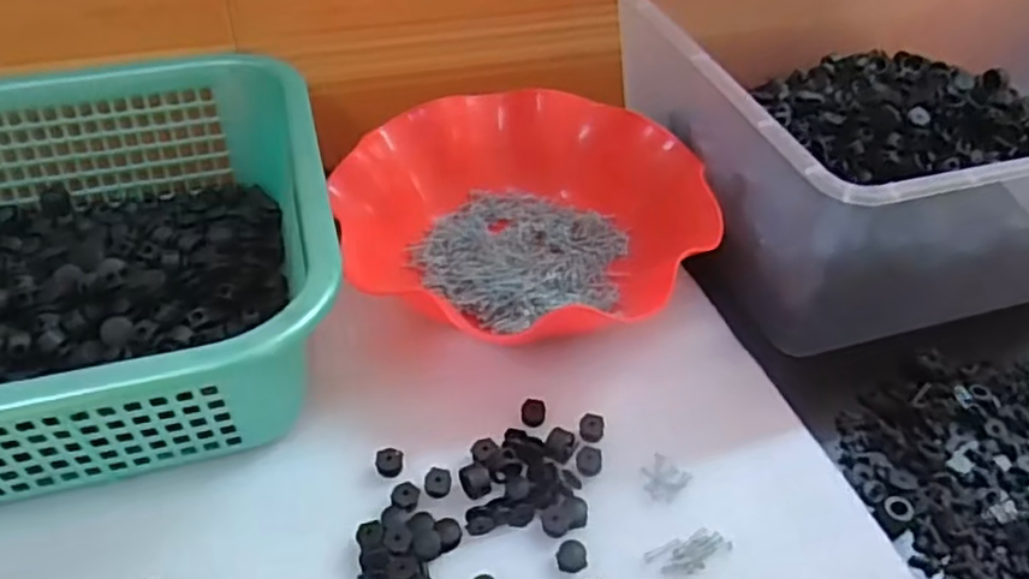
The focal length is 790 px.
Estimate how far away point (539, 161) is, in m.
0.469
